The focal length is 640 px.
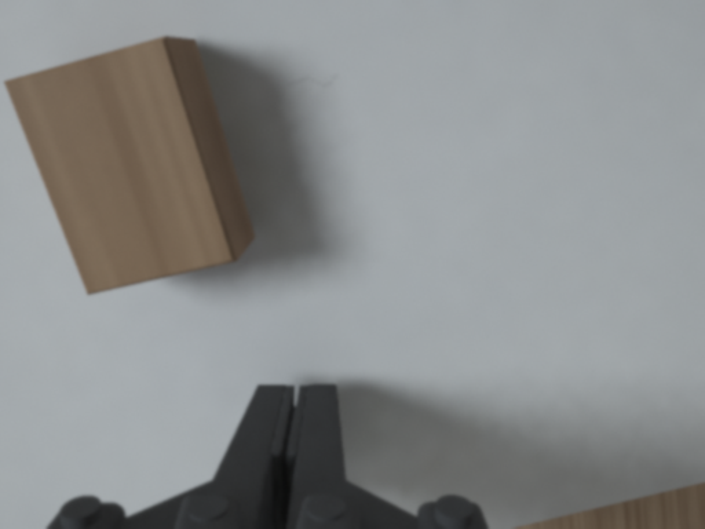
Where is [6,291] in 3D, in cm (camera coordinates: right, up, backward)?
(-6.4, -0.5, -11.9)

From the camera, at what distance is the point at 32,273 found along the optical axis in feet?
0.385

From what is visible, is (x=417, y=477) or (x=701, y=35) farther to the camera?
(x=417, y=477)

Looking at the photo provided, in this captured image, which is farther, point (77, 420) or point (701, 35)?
point (77, 420)

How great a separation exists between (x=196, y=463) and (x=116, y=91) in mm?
74

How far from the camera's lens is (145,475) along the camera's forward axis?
130 mm

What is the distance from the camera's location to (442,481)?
0.413ft

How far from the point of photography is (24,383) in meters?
0.125

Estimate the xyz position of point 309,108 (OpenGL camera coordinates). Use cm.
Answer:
(-0.7, 2.6, -10.6)

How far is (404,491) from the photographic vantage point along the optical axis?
127 millimetres

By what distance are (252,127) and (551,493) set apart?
9.0 centimetres

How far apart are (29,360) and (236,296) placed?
0.043 metres

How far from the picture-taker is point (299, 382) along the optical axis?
12.1 cm

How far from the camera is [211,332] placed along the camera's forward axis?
0.119 metres

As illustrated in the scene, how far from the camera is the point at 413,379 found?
4.71 inches
